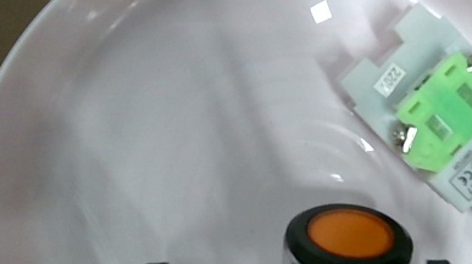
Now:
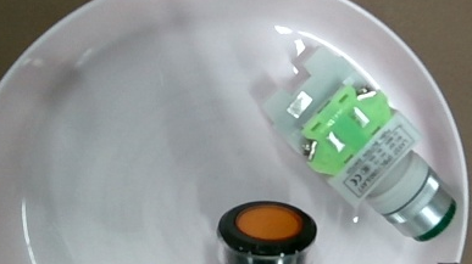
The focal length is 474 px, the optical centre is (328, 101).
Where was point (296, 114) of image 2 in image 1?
[386, 93]
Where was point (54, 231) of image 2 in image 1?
[81, 237]
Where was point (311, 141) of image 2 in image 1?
[407, 127]
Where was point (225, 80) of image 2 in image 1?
[288, 51]
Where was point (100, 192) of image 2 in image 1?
[136, 190]
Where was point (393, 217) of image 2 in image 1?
out of view
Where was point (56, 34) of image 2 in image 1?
out of view
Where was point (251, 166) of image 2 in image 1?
[321, 159]
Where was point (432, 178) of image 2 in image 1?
out of view
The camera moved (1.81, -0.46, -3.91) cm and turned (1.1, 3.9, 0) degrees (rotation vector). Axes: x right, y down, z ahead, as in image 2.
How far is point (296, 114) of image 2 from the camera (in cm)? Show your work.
In image 1: (386, 93)
Lens distortion: small
Without the rotation = (386, 93) rotated by (-1.1, -3.9, 0) degrees = (353, 102)
Disparity in x = 353 − 296 = 57 px
Pixels from centre = 353 − 328 = 25 px
Depth = (focal length × move right − pixels from centre × move ahead) / disparity = (474 × 1.81 − 25 × (-3.91)) / 57 = (857.94 − (-97.75)) / 57 = 955.69 / 57 = 16.8 cm
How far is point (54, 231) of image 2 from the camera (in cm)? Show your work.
In image 1: (81, 237)
Lens distortion: small
Without the rotation = (81, 237) rotated by (-1.1, -3.9, 0) degrees = (37, 252)
Disparity in y = 252 − 231 = 21 px
Pixels from centre = 252 − 101 = 151 px
Depth = (focal length × move down − pixels from centre × move ahead) / disparity = (474 × (-0.46) − 151 × (-3.91)) / 21 = (-218.04 − (-590.41)) / 21 = 372.37 / 21 = 17.7 cm
